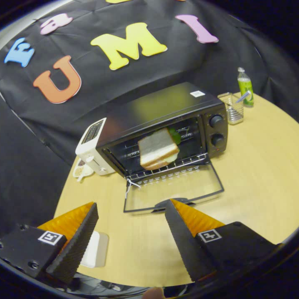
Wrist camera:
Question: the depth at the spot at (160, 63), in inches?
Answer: 23in

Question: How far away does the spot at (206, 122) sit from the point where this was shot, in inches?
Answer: 11in

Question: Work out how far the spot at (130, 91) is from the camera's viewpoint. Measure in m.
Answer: 0.66m

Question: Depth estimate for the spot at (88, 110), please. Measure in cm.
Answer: 70cm

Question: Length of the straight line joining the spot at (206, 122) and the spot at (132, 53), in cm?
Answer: 61cm

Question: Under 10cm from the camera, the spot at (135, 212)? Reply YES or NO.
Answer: NO

